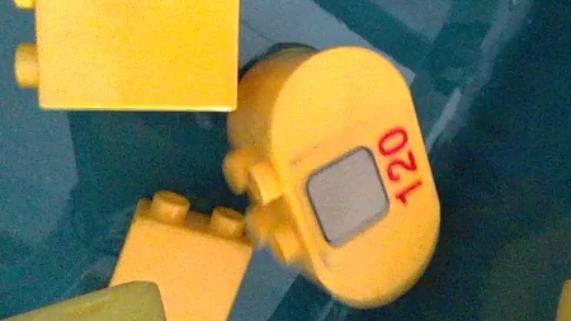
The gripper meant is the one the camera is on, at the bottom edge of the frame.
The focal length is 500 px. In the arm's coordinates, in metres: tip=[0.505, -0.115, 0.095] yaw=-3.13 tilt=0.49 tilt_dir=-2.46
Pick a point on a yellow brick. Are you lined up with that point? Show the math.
Yellow brick: pixel (137, 28)
Going straight down, the gripper lands at: (319, 257)
Gap right in the image ≈ -0.035 m
Gap up in the image ≈ 0.052 m
Image right, in the arm's axes = (cos(yaw), sin(yaw)) = (cos(-3.13), sin(-3.13)) = (-1.000, -0.012)
Image up, in the arm's axes = (-sin(yaw), cos(yaw)) = (0.012, -1.000)
Move = gap right · image right + gap up · image up = -0.035 · (-1.000, -0.012) + 0.052 · (0.012, -1.000) = (0.036, -0.052) m
New position = tip + move = (0.505, -0.115) + (0.036, -0.052) = (0.541, -0.167) m
Distance to move = √(0.036² + (-0.052)²) = 0.063 m
Lined up (within 0.02 m)? 0.063 ≥ 0.02, so no
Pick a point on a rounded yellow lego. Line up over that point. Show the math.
Rounded yellow lego: pixel (329, 161)
Going straight down, the gripper lands at: (319, 257)
Gap right in the image ≈ 0.003 m
Gap up in the image ≈ 0.022 m
Image right, in the arm's axes = (cos(yaw), sin(yaw)) = (cos(-3.13), sin(-3.13)) = (-1.000, -0.012)
Image up, in the arm's axes = (-sin(yaw), cos(yaw)) = (0.012, -1.000)
Move = gap right · image right + gap up · image up = 0.003 · (-1.000, -0.012) + 0.022 · (0.012, -1.000) = (-0.003, -0.022) m
New position = tip + move = (0.505, -0.115) + (-0.003, -0.022) = (0.502, -0.137) m
Distance to move = √((-0.003)² + (-0.022)²) = 0.022 m
Already lined up (within 0.02 m)? 0.022 ≥ 0.02, so no
